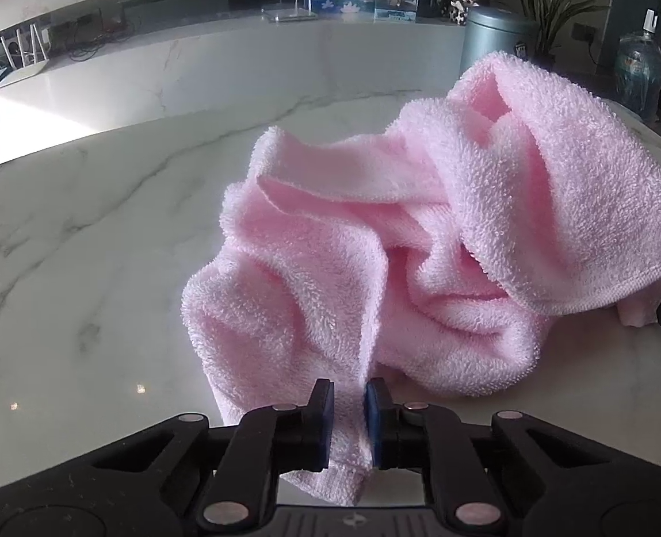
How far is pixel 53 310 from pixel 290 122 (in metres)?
0.257

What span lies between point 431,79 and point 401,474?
59.84 inches

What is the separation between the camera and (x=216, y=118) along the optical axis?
0.386m

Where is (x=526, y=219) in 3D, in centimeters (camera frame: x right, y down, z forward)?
(7.7, -2.0, 15.6)

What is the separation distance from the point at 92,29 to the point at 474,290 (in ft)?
5.320

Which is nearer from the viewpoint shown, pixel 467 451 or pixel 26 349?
pixel 467 451

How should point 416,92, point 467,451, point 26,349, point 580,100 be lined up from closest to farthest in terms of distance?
point 467,451 → point 580,100 → point 26,349 → point 416,92

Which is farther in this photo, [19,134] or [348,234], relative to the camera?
[19,134]

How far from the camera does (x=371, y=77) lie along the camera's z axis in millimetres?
1375

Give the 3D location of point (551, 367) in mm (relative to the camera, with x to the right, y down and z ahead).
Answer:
(105, 46, 182)

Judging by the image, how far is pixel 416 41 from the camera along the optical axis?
1.307 meters

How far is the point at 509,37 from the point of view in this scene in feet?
3.671

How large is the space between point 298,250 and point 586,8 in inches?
68.60

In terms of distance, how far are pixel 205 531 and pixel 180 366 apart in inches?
5.43

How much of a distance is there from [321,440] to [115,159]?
1.077 feet

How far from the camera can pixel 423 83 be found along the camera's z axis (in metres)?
1.422

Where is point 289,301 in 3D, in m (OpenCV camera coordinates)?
(-0.017, 0.014, 0.177)

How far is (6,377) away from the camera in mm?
172

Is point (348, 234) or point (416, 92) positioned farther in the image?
point (416, 92)

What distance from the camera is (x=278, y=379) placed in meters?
0.164

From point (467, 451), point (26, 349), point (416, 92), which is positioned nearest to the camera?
point (467, 451)

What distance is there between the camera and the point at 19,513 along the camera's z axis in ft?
0.158

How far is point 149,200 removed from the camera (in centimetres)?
28.2
